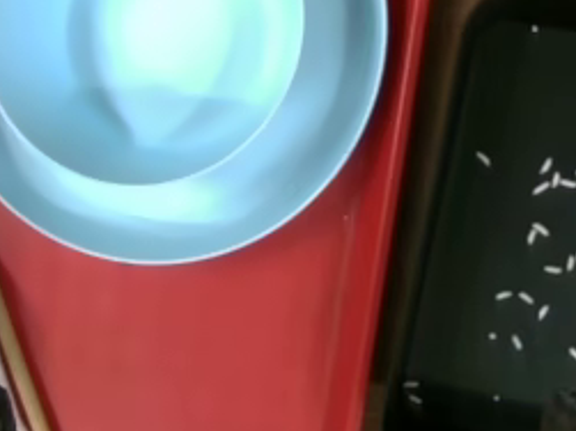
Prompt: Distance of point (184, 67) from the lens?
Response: 302 millimeters

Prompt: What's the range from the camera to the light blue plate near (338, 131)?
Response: 286 millimeters

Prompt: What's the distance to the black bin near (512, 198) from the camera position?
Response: 298 millimeters

